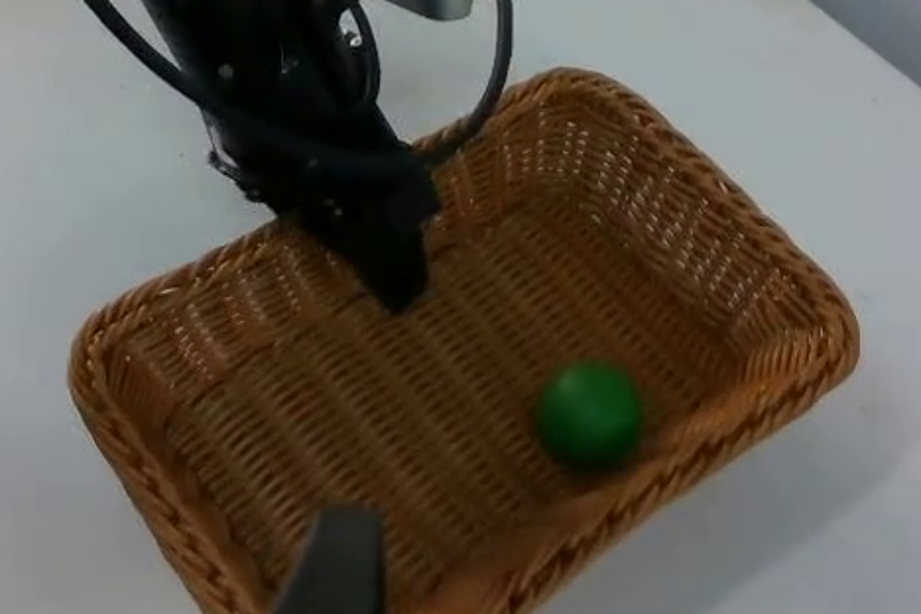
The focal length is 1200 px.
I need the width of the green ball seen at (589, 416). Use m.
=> Around 0.044 meters
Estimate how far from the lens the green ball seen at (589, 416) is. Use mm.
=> Around 492 millimeters
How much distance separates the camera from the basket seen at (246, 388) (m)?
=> Around 0.525 meters
